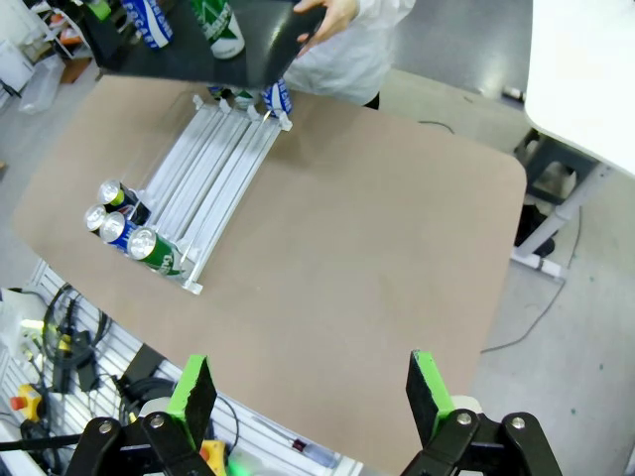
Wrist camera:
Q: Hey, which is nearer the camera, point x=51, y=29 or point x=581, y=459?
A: point x=581, y=459
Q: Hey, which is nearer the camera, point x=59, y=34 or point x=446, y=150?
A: point x=446, y=150
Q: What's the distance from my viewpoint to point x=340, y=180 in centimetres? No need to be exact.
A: roughly 64 cm
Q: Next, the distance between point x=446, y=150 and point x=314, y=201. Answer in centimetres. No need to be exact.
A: roughly 27 cm
